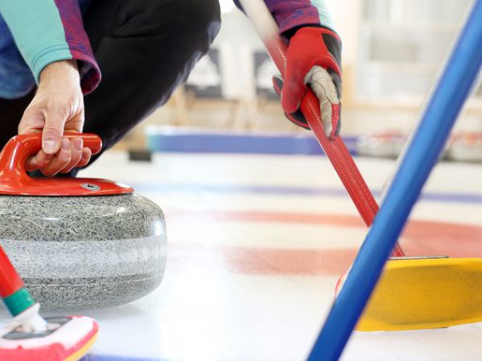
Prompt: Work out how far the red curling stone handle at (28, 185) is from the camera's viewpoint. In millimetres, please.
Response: Looks like 1509 mm.

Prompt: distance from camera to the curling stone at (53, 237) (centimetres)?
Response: 147.5 cm, roughly.

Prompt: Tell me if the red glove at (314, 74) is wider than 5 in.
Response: No.

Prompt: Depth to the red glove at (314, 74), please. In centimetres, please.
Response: It's 171.1 cm away.

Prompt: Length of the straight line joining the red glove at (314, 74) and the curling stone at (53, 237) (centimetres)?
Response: I'd say 46.5 cm.

